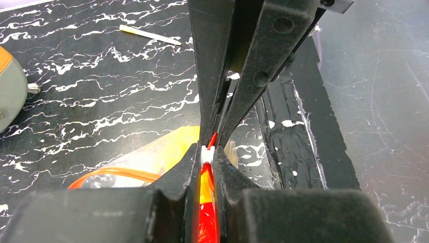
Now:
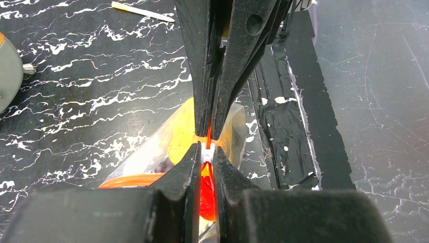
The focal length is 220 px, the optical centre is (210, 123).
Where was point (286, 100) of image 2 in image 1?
[293, 123]
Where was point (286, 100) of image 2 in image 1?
[293, 124]
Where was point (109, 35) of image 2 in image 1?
[115, 56]
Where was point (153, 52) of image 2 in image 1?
[159, 74]
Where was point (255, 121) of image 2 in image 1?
[262, 144]
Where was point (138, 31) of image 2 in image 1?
[144, 53]
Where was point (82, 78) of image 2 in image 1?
[87, 98]
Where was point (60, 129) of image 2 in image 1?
[61, 150]
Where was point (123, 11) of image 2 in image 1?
[130, 34]
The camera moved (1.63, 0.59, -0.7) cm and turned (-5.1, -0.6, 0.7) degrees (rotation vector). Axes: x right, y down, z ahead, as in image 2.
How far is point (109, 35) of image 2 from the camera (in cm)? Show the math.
Match in image 1: (115, 56)
Lens distortion: small
Without the rotation = (115, 56) rotated by (5.1, 0.6, -0.7) degrees = (114, 36)
Disparity in x = 114 - 109 = 5 px, too small to triangulate
Depth by eye ~ 49.3 cm
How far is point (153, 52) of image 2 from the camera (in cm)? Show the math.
Match in image 1: (159, 74)
Lens distortion: small
Without the rotation = (159, 74) rotated by (5.1, 0.6, -0.7) degrees = (159, 54)
Disparity in x = 159 - 153 = 6 px, too small to triangulate
Depth by eye ~ 46.4 cm
